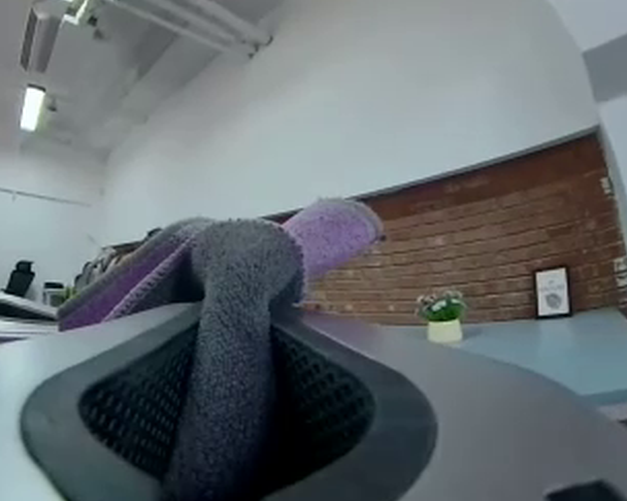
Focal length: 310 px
From where the camera is, is pixel x=135, y=122 the more distant one compared to the cloth @ x=240, y=281? Write 1 for yes and 0 for no.

1

For this image, is pixel x=262, y=151 less than 120 cm away from the camera? Write 1 for yes and 0 for no.

0

please estimate depth for pixel x=192, y=139
I need it in cm. No need to be exact.

269 cm

What depth does the camera see pixel x=405, y=401 at? I need it in cm. No need to be exact.

7 cm

pixel x=359, y=135 further from lens than pixel x=213, y=365
Write 1 for yes and 0 for no.

1

